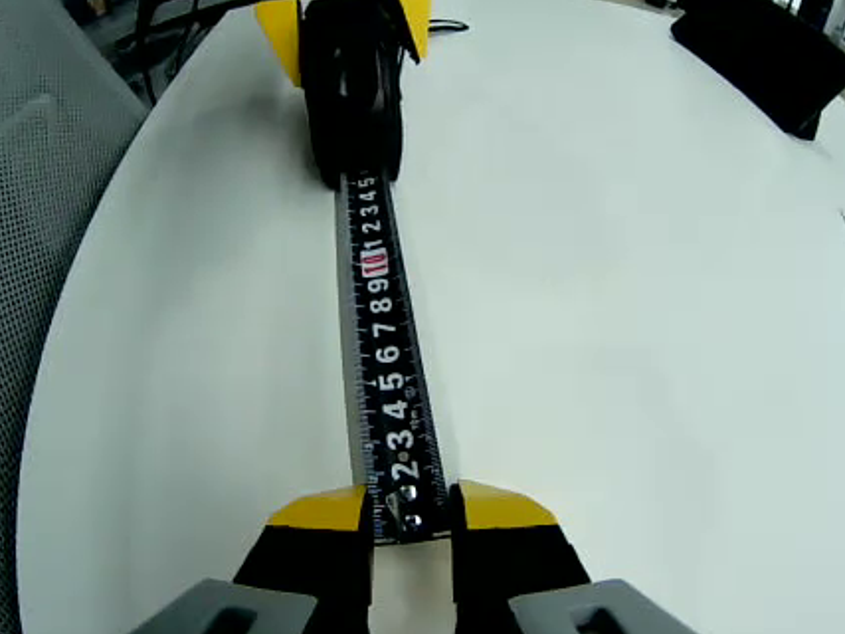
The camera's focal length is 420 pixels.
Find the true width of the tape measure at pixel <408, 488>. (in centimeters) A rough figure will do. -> It's about 2 cm across.
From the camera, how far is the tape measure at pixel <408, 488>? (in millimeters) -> 110 mm, roughly.
